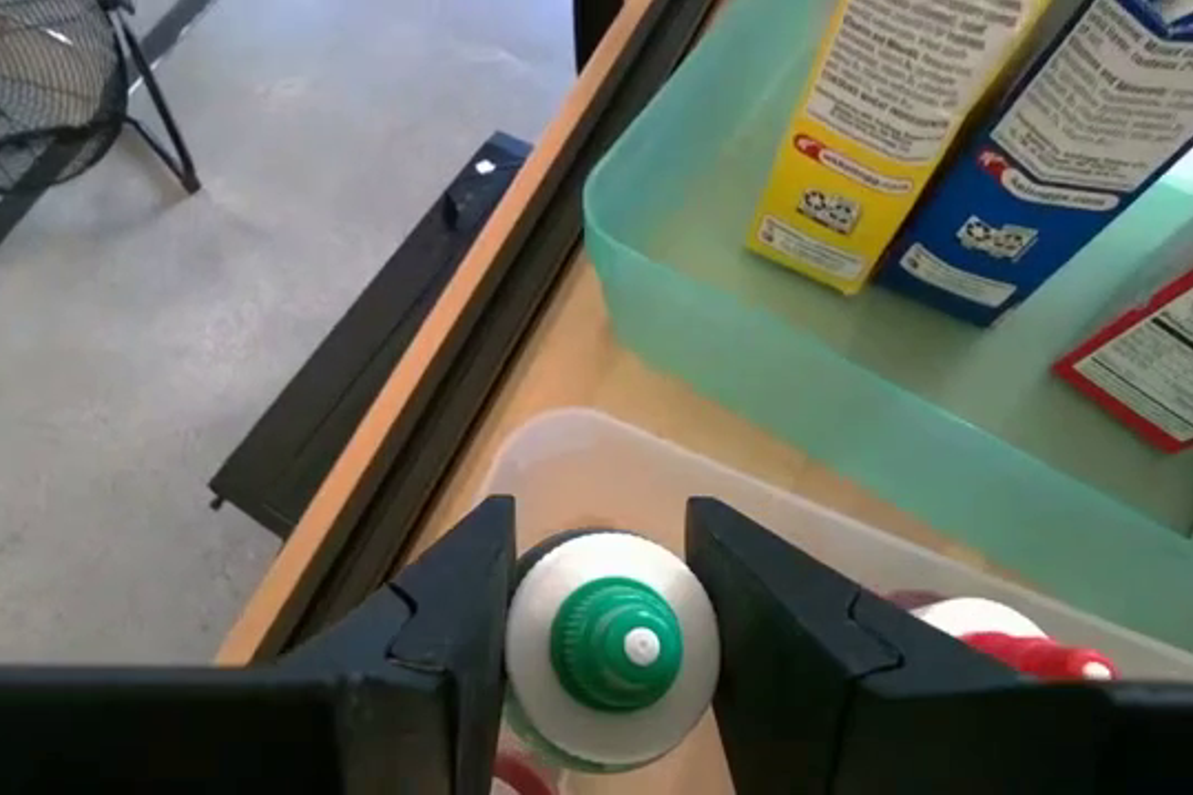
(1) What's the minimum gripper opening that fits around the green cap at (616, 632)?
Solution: 1.5 cm.
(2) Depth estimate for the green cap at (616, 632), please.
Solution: 8.1 cm.
